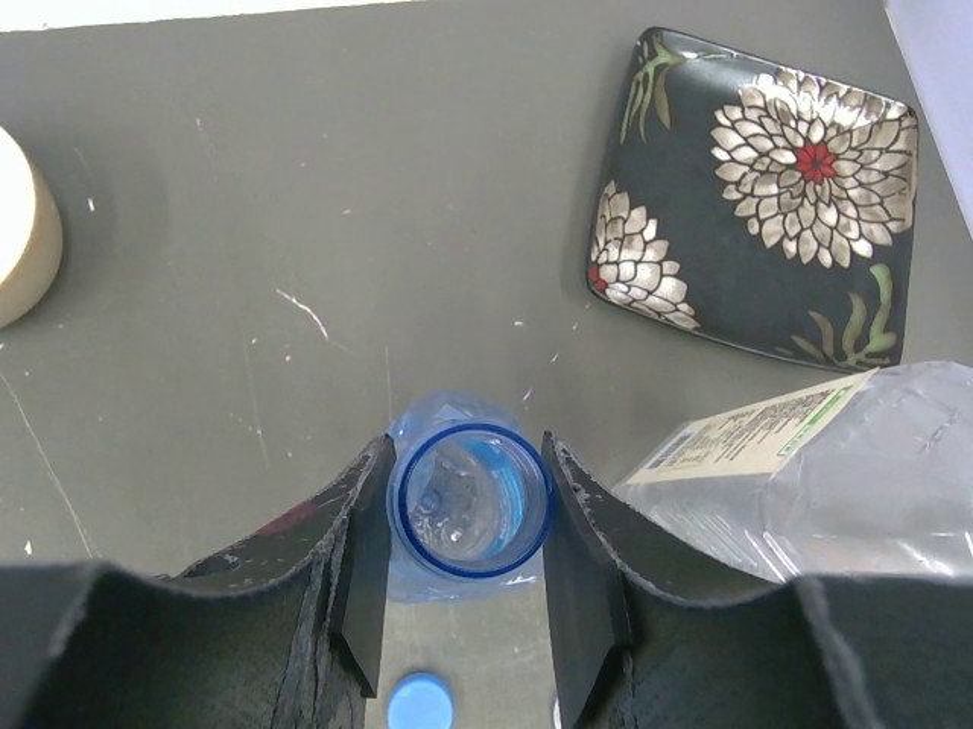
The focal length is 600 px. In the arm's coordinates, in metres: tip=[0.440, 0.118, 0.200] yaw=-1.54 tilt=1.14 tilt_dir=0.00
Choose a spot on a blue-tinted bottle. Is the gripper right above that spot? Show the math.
Blue-tinted bottle: at (465, 503)
Spot straight below the gripper: (471, 450)
Offset right in the picture ≈ -0.001 m
Offset up in the picture ≈ -0.013 m
Picture right, in the arm's axes = (cos(yaw), sin(yaw)) = (cos(-1.54), sin(-1.54)) = (0.031, -1.000)
Picture up, in the arm's axes = (-sin(yaw), cos(yaw)) = (1.000, 0.031)
Move = offset right · picture right + offset up · picture up = -0.001 · (0.031, -1.000) + (-0.013) · (1.000, 0.031) = (-0.013, 0.001) m
New position = tip + move = (0.440, 0.118) + (-0.013, 0.001) = (0.427, 0.119) m
Distance to move = √((-0.013)² + 0.001²) = 0.013 m
Lined up (within 0.02 m)? 0.013 < 0.02, so yes
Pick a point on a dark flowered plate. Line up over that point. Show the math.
Dark flowered plate: at (759, 198)
Spot straight below the gripper: (471, 450)
Offset right in the picture ≈ 0.192 m
Offset up in the picture ≈ 0.185 m
Picture right, in the arm's axes = (cos(yaw), sin(yaw)) = (cos(-1.54), sin(-1.54)) = (0.031, -1.000)
Picture up, in the arm's axes = (-sin(yaw), cos(yaw)) = (1.000, 0.031)
Move = offset right · picture right + offset up · picture up = 0.192 · (0.031, -1.000) + 0.185 · (1.000, 0.031) = (0.191, -0.186) m
New position = tip + move = (0.440, 0.118) + (0.191, -0.186) = (0.631, -0.068) m
Distance to move = √(0.191² + (-0.186)²) = 0.267 m
Lined up already (within 0.02 m)? 0.267 ≥ 0.02, so no
